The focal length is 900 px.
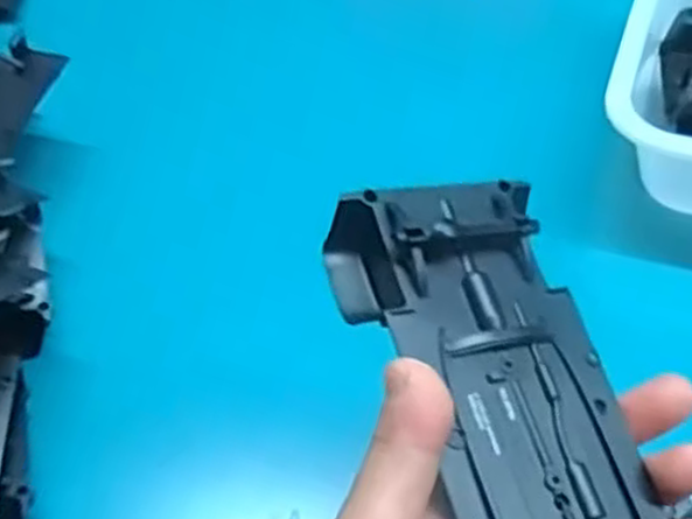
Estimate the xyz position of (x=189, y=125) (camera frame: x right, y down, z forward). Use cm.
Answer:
(-9.5, -8.3, 59.8)

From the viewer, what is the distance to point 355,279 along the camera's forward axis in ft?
0.987

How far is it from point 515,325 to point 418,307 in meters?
0.032

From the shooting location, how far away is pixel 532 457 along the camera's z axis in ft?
0.853

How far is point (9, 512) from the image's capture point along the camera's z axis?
1.182 ft

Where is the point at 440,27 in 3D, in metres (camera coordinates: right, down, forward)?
(0.071, -0.167, 0.666)

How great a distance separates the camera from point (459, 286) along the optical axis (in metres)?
0.288

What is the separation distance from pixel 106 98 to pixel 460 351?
37.2 centimetres

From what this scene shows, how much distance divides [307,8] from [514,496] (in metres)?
0.490

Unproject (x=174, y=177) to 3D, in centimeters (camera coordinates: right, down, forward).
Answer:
(-10.1, -4.8, 57.9)

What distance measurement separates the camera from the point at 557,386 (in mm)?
275

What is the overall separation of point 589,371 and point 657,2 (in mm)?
272

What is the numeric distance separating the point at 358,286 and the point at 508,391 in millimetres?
62

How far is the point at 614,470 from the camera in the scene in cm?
26.4

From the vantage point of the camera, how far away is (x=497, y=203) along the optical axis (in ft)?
1.026

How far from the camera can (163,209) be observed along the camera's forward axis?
57.2cm

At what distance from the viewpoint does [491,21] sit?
0.659 metres
